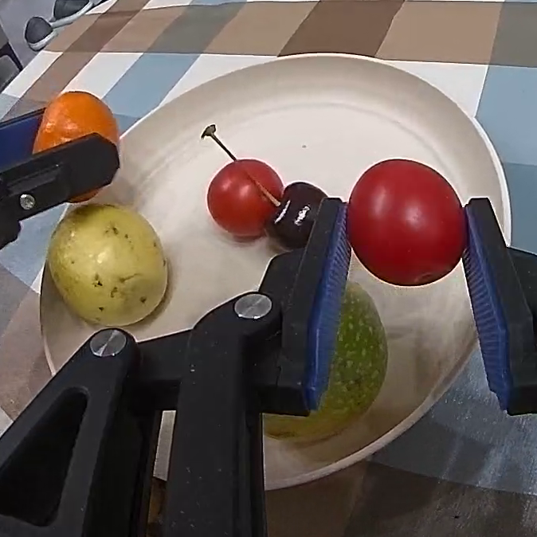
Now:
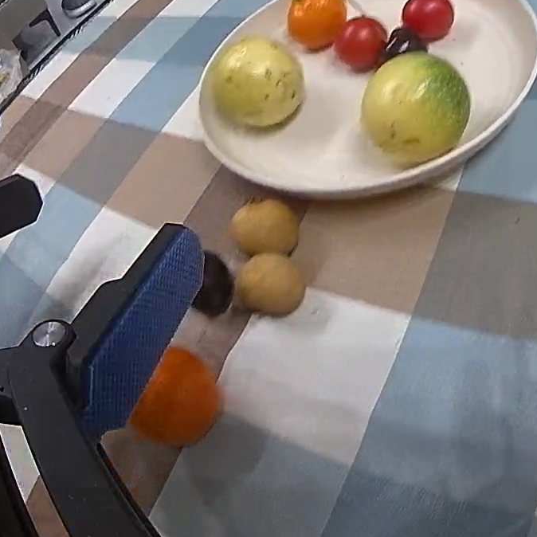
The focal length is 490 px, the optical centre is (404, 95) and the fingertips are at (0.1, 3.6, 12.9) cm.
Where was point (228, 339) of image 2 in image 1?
out of view
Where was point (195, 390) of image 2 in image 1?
out of view
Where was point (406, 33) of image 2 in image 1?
[305, 196]
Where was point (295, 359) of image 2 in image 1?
out of view
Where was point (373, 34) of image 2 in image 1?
[257, 193]
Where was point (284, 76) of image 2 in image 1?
[121, 283]
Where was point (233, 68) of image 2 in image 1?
[62, 261]
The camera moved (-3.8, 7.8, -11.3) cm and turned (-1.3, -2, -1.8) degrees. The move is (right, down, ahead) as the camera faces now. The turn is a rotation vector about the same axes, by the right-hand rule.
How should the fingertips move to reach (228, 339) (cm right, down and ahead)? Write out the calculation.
Same point in image 1: out of view, so can't triangulate
Depth ~ 20.7 cm
Right of the camera ~ -8.6 cm
Down from the camera ~ 12.0 cm
Offset = (right, down, depth) - fingertips = (-8.6, 12.0, 20.7) - (0.1, 3.6, 12.9) = (-8.7, 8.4, 7.8) cm
Would the fingertips close on that exact spot? no
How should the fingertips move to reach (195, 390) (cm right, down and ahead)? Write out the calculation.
Same point in image 1: out of view, so can't triangulate
Depth ~ 16.2 cm
Right of the camera ~ -8.6 cm
Down from the camera ~ 12.2 cm
Offset = (right, down, depth) - fingertips = (-8.6, 12.2, 16.2) - (0.1, 3.6, 12.9) = (-8.7, 8.6, 3.3) cm
Would the fingertips close on that exact spot? no
